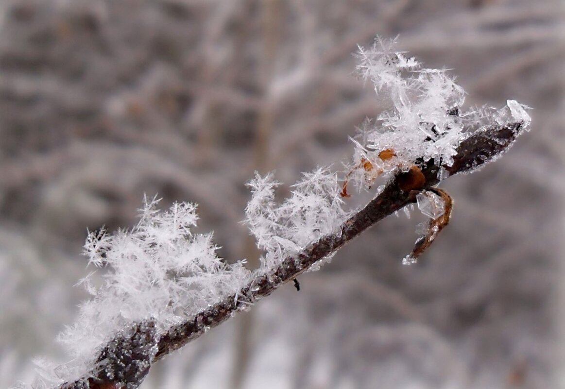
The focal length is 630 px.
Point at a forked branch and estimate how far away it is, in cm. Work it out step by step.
Pixel: (391, 199)
Endpoints: (62, 385), (523, 125)
Size in pixels = √((523 - 62)² + (385 - 125)²) = 529 px
Physical size ≈ 6.4 cm
Distance = focal length × physical size / size in pixels = 630 × 6.4 / 529 = 7.6 cm
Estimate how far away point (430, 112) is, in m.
0.080
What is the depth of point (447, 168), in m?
0.074
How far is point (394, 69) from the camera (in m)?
0.086
